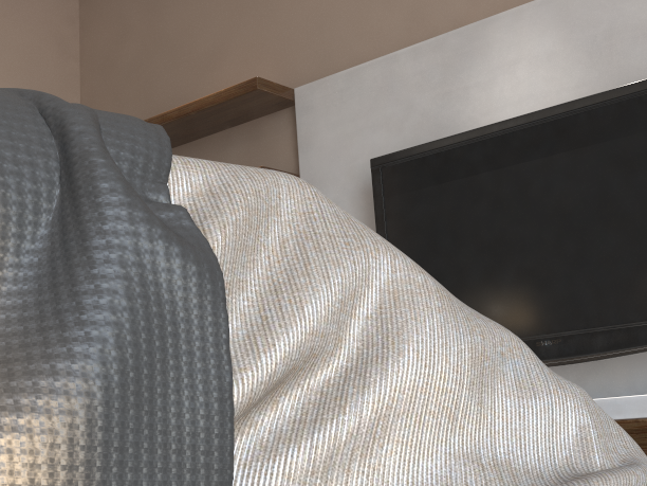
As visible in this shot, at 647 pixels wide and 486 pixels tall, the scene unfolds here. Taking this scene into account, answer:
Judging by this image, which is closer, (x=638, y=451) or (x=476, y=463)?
(x=476, y=463)

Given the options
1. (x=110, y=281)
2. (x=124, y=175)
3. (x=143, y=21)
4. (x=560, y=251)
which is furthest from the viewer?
(x=143, y=21)

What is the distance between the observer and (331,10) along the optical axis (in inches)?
133

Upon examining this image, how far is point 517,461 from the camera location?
61 centimetres

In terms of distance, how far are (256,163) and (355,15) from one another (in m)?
0.68

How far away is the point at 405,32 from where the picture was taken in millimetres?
3155

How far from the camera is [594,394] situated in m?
2.55

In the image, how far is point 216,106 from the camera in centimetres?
341

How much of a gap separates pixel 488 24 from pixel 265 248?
8.03 ft

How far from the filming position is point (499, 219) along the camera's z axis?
264 cm

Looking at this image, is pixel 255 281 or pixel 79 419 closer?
pixel 79 419

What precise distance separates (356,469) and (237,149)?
3.13 meters

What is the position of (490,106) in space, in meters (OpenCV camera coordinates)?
(0.52, -0.42, 2.86)

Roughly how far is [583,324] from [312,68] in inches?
58.6

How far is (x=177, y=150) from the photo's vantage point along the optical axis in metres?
3.86

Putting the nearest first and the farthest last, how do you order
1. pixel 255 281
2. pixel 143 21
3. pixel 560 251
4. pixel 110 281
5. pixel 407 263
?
pixel 110 281, pixel 255 281, pixel 407 263, pixel 560 251, pixel 143 21

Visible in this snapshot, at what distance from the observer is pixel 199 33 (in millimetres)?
3844

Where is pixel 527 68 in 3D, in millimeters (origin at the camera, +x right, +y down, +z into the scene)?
(618, -529, 2786)

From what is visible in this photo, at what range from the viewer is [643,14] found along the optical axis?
2.56 metres

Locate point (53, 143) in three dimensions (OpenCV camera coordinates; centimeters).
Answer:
(-15, -6, 53)

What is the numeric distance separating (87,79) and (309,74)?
137 centimetres

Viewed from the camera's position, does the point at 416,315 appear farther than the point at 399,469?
Yes

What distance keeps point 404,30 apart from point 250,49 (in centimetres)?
74
